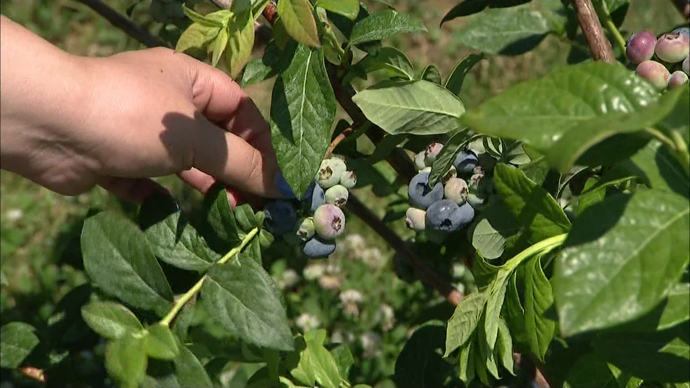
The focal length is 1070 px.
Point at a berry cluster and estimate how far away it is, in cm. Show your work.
Pixel: (314, 211)
Edge pixels: (290, 243), (346, 166)
Size in the image = sqrt((346 - 290)**2 + (243 - 166)**2) = 95 px
True size ~ 3.6 cm
Distance = focal length * true size / size in the image = 1070 * 3.6 / 95 = 40.5 cm
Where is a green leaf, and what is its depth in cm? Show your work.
Pixel: (560, 103)
Edge pixels: (466, 125), (646, 82)
Size in the image = sqrt((646 - 466)**2 + (125 - 82)**2) = 185 px
True size ~ 4.9 cm
Distance = focal length * true size / size in the image = 1070 * 4.9 / 185 = 28.3 cm
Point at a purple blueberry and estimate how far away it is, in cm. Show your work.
Pixel: (448, 215)
Edge pixels: (426, 217), (473, 214)
Size in the image = sqrt((473 - 426)**2 + (217 - 214)**2) = 47 px
True size ~ 1.8 cm
Distance = focal length * true size / size in the image = 1070 * 1.8 / 47 = 41.0 cm
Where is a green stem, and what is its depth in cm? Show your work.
Pixel: (201, 281)
Edge pixels: (161, 324), (257, 228)
Size in the image = sqrt((257 - 161)**2 + (324 - 228)**2) = 136 px
True size ~ 4.9 cm
Distance = focal length * true size / size in the image = 1070 * 4.9 / 136 = 38.6 cm
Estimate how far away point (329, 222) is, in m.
0.401
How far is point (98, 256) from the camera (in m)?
0.383
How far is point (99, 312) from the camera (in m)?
0.361
